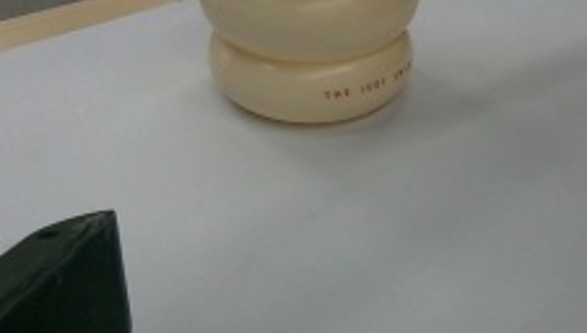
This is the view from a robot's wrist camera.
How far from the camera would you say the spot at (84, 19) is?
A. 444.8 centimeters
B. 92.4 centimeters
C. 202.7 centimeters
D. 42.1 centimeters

D. 42.1 centimeters

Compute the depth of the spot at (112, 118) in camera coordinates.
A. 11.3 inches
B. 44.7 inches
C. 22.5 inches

A. 11.3 inches

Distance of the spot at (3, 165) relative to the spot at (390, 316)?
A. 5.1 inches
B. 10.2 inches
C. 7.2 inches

C. 7.2 inches

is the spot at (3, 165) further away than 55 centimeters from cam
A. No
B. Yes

A. No

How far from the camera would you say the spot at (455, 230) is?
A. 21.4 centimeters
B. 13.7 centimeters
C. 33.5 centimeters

A. 21.4 centimeters

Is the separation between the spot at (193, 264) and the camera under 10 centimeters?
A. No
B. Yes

A. No

